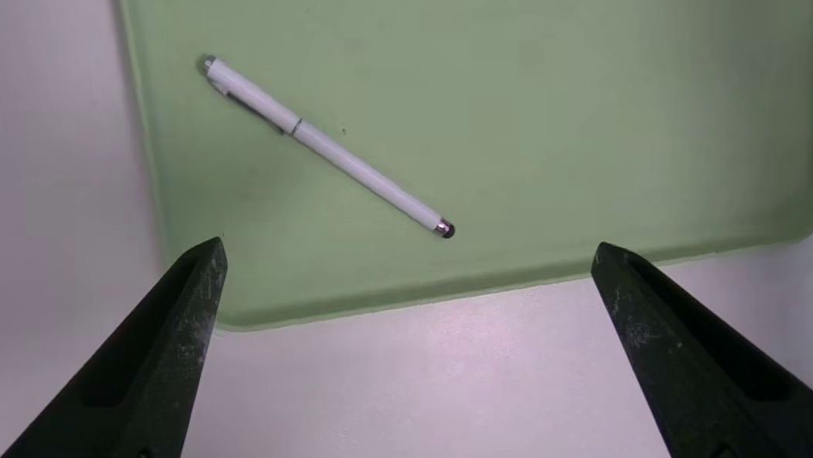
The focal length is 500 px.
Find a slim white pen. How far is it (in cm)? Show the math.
Position in the image: (232, 85)
Opposite edges: (203, 64), (449, 237)
Size in pixels = √((449 - 203)² + (237 - 64)²) = 301 px
Physical size ≈ 13.8 cm
Depth = focal length × physical size / size in pixels = 500 × 13.8 / 301 = 22.9 cm
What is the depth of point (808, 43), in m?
0.290
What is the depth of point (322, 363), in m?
0.251
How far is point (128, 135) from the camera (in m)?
0.218
